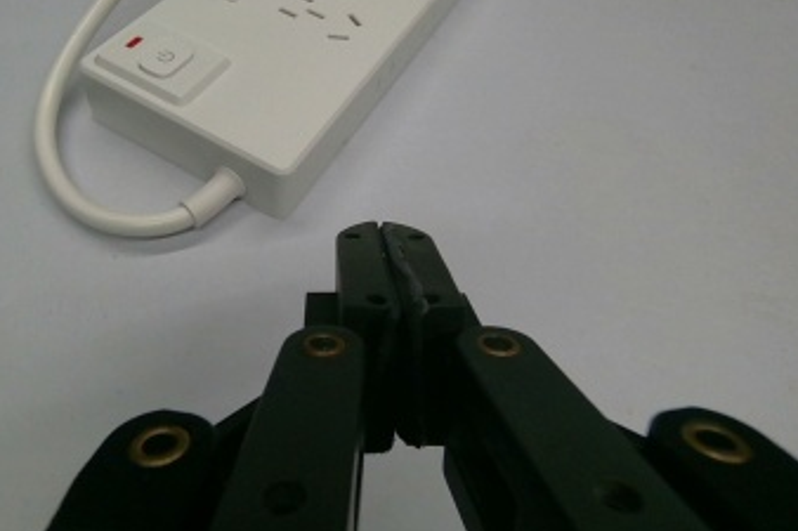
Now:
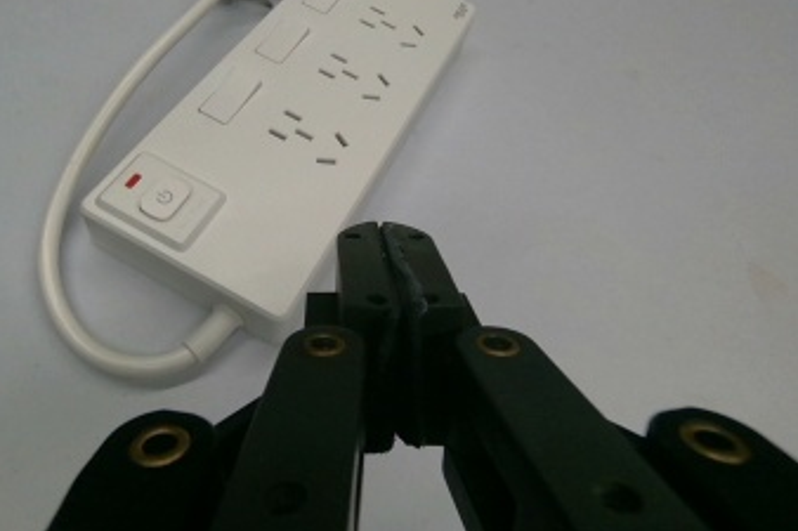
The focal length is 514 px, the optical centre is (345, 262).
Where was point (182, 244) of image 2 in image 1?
[182, 99]
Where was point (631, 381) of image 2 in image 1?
[679, 276]
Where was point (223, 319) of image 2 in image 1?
[224, 182]
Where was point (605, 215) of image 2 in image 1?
[643, 119]
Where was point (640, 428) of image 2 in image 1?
[692, 323]
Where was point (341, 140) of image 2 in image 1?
[354, 20]
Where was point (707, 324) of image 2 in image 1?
[764, 227]
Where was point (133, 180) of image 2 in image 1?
[134, 41]
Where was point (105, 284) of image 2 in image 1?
[103, 155]
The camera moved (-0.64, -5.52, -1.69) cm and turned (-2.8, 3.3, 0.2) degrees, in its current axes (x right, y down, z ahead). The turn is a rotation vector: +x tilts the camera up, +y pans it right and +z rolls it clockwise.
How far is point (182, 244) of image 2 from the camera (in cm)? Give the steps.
Same point in image 1: (182, 99)
Lens distortion: small
Without the rotation = (182, 99) rotated by (2.8, -3.3, -0.2) degrees = (145, 68)
Parallax in y = 68 - 244 = -176 px
Pixels from centre = 68 - 262 = -194 px
Depth = (focal length * move down - pixels from centre * move ahead) / parallax = (514 * (-5.52) - (-194) * (-1.69)) / (-176) = (-2837.28 - 327.86) / (-176) = -3165.14 / (-176) = 18.0 cm
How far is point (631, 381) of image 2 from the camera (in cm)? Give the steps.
Same point in image 1: (679, 276)
Lens distortion: small
Without the rotation = (679, 276) rotated by (2.8, -3.3, -0.2) degrees = (638, 250)
Parallax in y = 250 - 381 = -131 px
Pixels from centre = 250 - 262 = -12 px
Depth = (focal length * move down - pixels from centre * move ahead) / parallax = (514 * (-5.52) - (-12) * (-1.69)) / (-131) = (-2837.28 - 20.28) / (-131) = -2857.56 / (-131) = 21.8 cm
